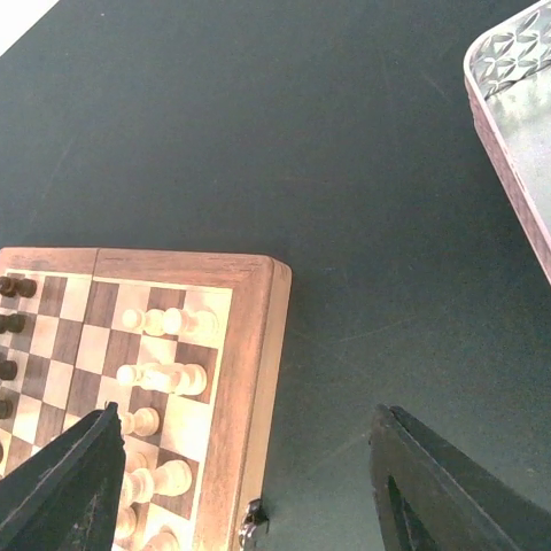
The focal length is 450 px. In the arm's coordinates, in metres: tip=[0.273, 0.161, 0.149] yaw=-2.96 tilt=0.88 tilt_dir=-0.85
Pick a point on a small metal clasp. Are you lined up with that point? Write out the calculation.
Small metal clasp: pixel (254, 528)
Spot straight below the gripper: (406, 414)
Offset right in the image ≈ -0.076 m
Offset up in the image ≈ -0.056 m
Image right, in the arm's axes = (cos(yaw), sin(yaw)) = (cos(-2.96), sin(-2.96)) = (-0.984, -0.181)
Image up, in the arm's axes = (-sin(yaw), cos(yaw)) = (0.181, -0.984)
Move = offset right × image right + offset up × image up = -0.076 × (-0.984, -0.181) + (-0.056) × (0.181, -0.984) = (0.065, 0.069) m
Target = tip + move = (0.273, 0.161) + (0.065, 0.069) = (0.338, 0.230) m
Distance to move = √(0.065² + 0.069²) = 0.095 m
Lined up (within 0.02 m)? 0.095 ≥ 0.02, so no
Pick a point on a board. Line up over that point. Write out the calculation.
Board: pixel (72, 344)
Spot straight below the gripper: (406, 414)
Offset right in the image ≈ -0.216 m
Offset up in the image ≈ 0.045 m
Image right, in the arm's axes = (cos(yaw), sin(yaw)) = (cos(-2.96), sin(-2.96)) = (-0.984, -0.181)
Image up, in the arm's axes = (-sin(yaw), cos(yaw)) = (0.181, -0.984)
Move = offset right × image right + offset up × image up = -0.216 × (-0.984, -0.181) + 0.045 × (0.181, -0.984) = (0.221, -0.005) m
Target = tip + move = (0.273, 0.161) + (0.221, -0.005) = (0.494, 0.156) m
Distance to move = √(0.221² + (-0.005)²) = 0.221 m
Lined up to begin with (within 0.02 m)? 0.221 ≥ 0.02, so no
